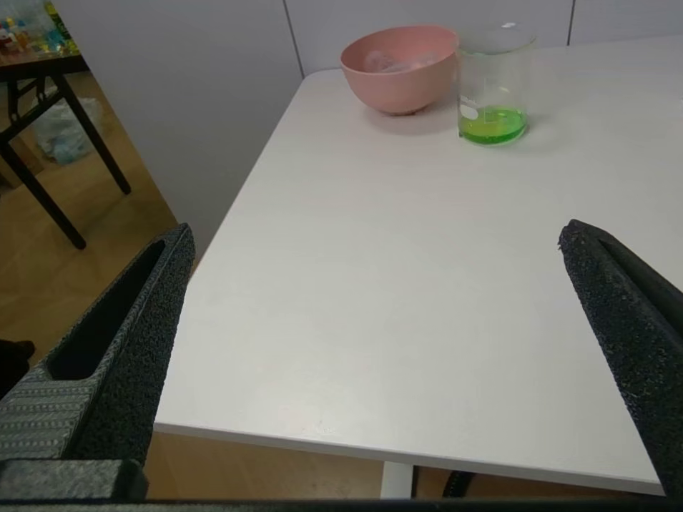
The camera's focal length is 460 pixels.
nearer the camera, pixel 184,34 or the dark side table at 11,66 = pixel 184,34
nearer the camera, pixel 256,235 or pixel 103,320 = pixel 103,320
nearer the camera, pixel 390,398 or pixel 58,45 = pixel 390,398
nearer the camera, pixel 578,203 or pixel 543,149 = pixel 578,203
